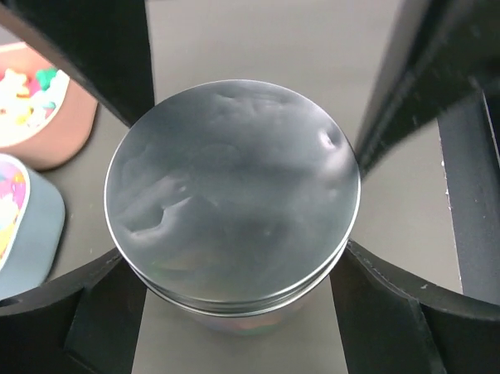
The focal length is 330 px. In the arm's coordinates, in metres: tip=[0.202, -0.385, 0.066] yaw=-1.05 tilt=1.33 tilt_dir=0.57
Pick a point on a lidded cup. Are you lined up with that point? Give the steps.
Lidded cup: pixel (233, 190)
Where the gripper would land if lowered vertically: (241, 240)
Error right in the image ~ 0.009 m (as if seen from straight overhead; perspective puts the point's pixel left of the landing spot)
Error up in the image ~ -0.002 m
Image right, in the arm's axes = (cos(yaw), sin(yaw)) = (cos(-1.05), sin(-1.05)) = (0.498, -0.867)
Image up, in the arm's axes = (-sin(yaw), cos(yaw)) = (0.867, 0.498)
Move = error right * image right + error up * image up = 0.009 * (0.498, -0.867) + (-0.002) * (0.867, 0.498) = (0.003, -0.009) m
New position = tip + move = (0.202, -0.385) + (0.003, -0.009) = (0.205, -0.394) m
Distance to move = sqrt(0.003**2 + (-0.009)**2) = 0.009 m
Lined up (within 0.02 m)? 0.009 < 0.02, so yes
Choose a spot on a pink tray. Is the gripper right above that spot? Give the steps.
Pink tray: pixel (65, 132)
Where the gripper would land if lowered vertically: (241, 240)
Error right in the image ~ -0.139 m
Error up in the image ~ 0.102 m
Image right, in the arm's axes = (cos(yaw), sin(yaw)) = (cos(-1.05), sin(-1.05)) = (0.498, -0.867)
Image up, in the arm's axes = (-sin(yaw), cos(yaw)) = (0.867, 0.498)
Move = error right * image right + error up * image up = -0.139 * (0.498, -0.867) + 0.102 * (0.867, 0.498) = (0.019, 0.171) m
New position = tip + move = (0.202, -0.385) + (0.019, 0.171) = (0.221, -0.214) m
Distance to move = sqrt(0.019**2 + 0.171**2) = 0.172 m
Lined up (within 0.02 m)? 0.172 >= 0.02, so no
